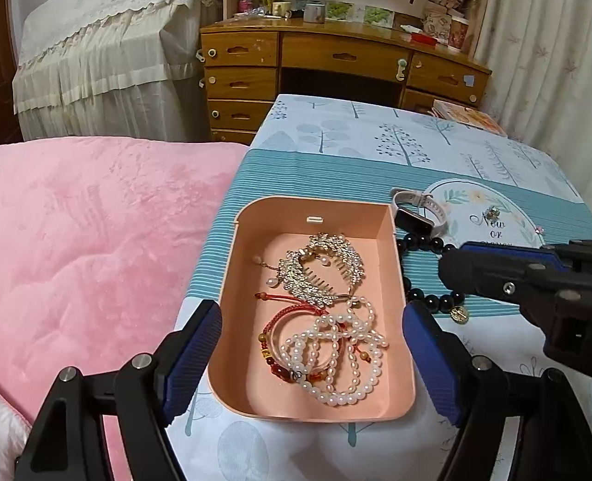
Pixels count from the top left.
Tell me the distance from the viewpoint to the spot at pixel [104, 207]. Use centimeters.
I'd estimate 47.3 cm.
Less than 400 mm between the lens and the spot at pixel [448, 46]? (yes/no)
No.
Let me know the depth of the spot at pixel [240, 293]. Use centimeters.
Estimated at 22.4 cm.
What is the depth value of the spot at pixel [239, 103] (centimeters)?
Approximately 110.8 cm.
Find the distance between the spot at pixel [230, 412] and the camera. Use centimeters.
Estimated at 17.3 cm.
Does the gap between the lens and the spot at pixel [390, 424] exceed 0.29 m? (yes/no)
No.
